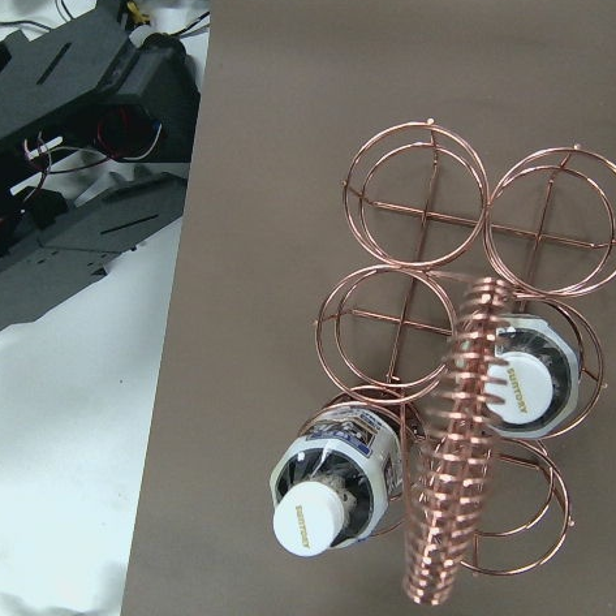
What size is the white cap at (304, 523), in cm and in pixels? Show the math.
Actual span ≈ 3.4 cm
Edge pixels: (287, 550), (329, 487)
Span in the image = √((329 − 287)² + (550 − 487)²) = 76 px
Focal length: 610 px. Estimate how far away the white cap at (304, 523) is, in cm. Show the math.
Distance from the camera = focal length × actual span ÷ span in the image = 610 × 3.4 ÷ 76 = 27.3 cm
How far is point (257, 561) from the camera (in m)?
0.503
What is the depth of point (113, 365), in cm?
62.5
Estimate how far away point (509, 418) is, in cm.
29.2
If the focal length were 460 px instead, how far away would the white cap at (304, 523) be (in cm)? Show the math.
Distance from the camera = focal length × actual span ÷ span in the image = 460 × 3.4 ÷ 76 = 20.6 cm
